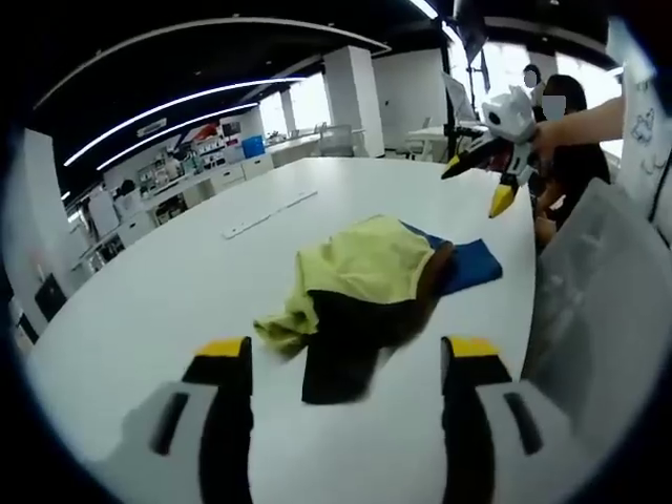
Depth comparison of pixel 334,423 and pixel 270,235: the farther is pixel 270,235.
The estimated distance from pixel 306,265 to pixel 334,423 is 0.161 m.
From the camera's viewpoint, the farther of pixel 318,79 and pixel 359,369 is pixel 318,79.
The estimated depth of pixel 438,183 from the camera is 0.576 m.
